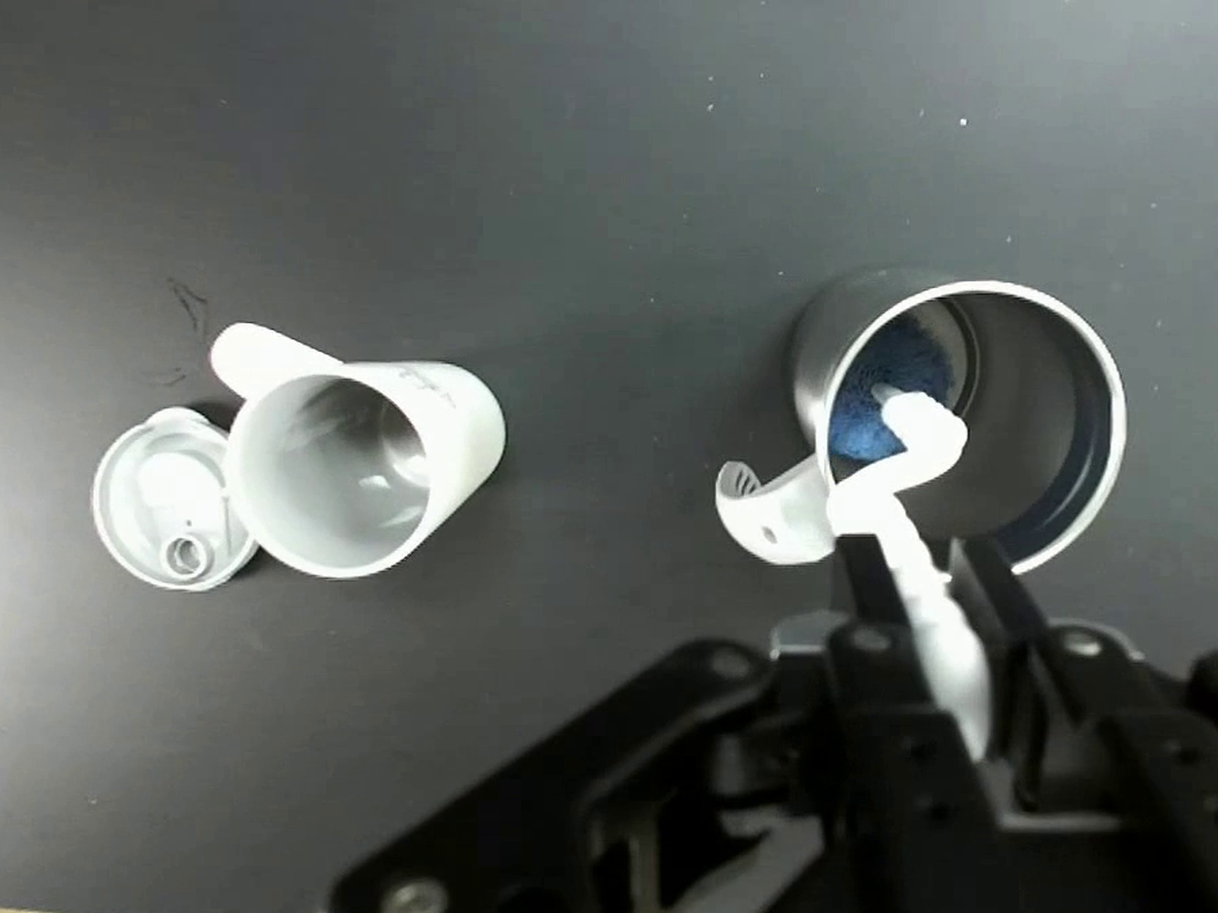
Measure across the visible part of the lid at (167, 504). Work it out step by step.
Actual size ~ 8.9 cm
Edge pixels: (145, 423), (191, 590)
Apparent size = sqrt((191 - 145)**2 + (590 - 423)**2) = 173 px
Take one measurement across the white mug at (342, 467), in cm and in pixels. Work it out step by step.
Actual size ~ 8.8 cm
Edge pixels: (321, 575), (364, 363)
Apparent size = sqrt((364 - 321)**2 + (575 - 363)**2) = 216 px
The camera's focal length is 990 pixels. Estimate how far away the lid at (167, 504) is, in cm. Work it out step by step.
Depth = focal length * actual size / apparent size = 990 * 8.9 / 173 = 50.9 cm
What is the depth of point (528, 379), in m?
0.51
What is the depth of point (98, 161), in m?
0.49
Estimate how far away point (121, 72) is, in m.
0.48
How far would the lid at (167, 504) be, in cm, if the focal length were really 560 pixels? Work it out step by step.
Depth = focal length * actual size / apparent size = 560 * 8.9 / 173 = 28.8 cm
